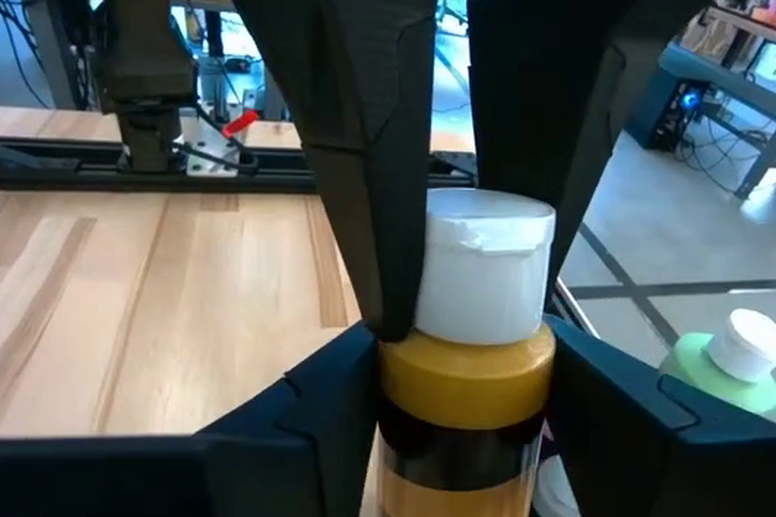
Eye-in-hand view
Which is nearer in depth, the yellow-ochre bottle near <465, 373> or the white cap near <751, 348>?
the yellow-ochre bottle
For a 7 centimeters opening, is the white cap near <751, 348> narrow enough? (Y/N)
Y
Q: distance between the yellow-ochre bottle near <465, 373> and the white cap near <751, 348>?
around 19.3 centimeters
